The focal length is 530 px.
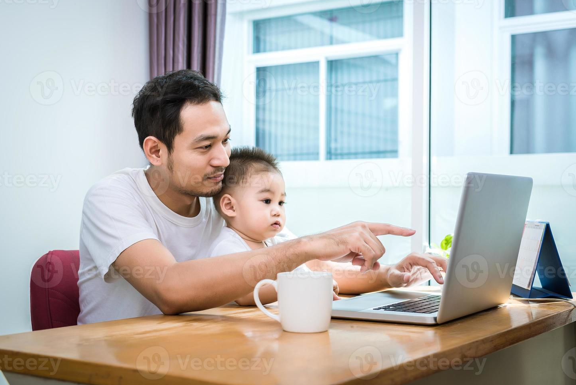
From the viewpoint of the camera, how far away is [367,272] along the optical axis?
139 cm

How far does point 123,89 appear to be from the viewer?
9.14 ft

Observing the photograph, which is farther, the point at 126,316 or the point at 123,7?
the point at 123,7

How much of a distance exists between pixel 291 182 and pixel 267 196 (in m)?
1.48

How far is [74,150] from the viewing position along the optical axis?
2.50m

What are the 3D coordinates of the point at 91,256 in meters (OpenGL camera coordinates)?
(-0.51, -0.17, -1.36)

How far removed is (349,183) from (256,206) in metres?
1.41

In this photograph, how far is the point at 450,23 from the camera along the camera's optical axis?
8.19 feet

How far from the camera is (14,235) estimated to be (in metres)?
2.22

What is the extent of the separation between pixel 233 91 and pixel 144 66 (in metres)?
0.51

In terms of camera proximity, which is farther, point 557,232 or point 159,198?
point 557,232

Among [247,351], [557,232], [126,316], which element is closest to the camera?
[247,351]

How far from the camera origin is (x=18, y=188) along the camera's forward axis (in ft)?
7.34

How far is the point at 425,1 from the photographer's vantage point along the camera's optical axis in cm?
248

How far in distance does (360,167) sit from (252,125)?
761 millimetres

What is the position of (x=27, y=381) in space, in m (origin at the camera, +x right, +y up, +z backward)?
(-0.36, -0.26, -0.74)

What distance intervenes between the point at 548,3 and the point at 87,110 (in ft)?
7.13

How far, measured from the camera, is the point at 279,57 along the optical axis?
304 cm

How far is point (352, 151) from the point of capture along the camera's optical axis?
2866 millimetres

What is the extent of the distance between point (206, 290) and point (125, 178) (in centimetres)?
51

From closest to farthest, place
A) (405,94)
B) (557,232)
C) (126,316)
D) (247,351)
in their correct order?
(247,351), (126,316), (557,232), (405,94)

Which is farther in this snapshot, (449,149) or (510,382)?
(449,149)

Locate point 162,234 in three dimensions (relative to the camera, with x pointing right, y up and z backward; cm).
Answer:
(-34, -11, -143)
